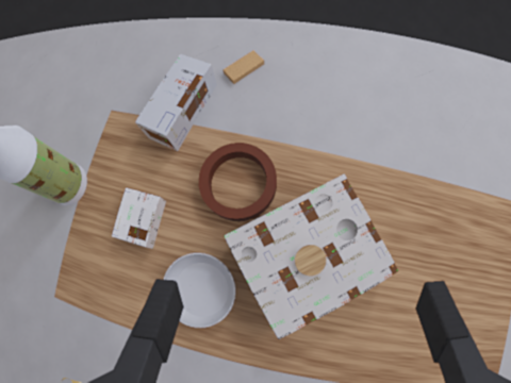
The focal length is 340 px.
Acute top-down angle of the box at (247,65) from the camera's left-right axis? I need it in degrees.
39

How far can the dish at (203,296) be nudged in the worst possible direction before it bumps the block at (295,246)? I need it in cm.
1.7

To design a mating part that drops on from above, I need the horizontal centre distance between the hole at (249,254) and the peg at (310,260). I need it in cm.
6.8

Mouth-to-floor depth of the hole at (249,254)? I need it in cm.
0.7

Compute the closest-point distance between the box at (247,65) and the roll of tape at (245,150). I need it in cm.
10.7

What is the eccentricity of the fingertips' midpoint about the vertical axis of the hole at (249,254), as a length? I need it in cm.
5.1

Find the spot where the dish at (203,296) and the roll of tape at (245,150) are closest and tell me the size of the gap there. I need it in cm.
5.2

